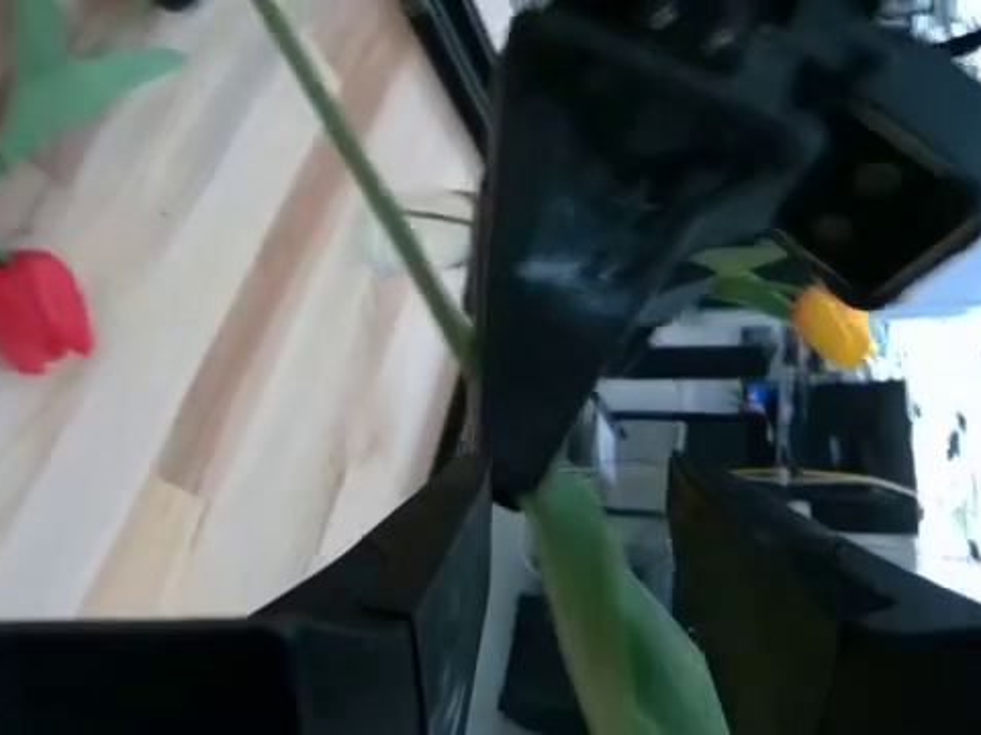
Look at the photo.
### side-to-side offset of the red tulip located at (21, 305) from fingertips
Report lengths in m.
left 0.184 m

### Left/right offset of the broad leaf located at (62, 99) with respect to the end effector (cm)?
left 18.0 cm

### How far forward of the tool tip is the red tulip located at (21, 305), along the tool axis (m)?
0.125 m

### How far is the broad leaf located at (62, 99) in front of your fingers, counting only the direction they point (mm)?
166 mm

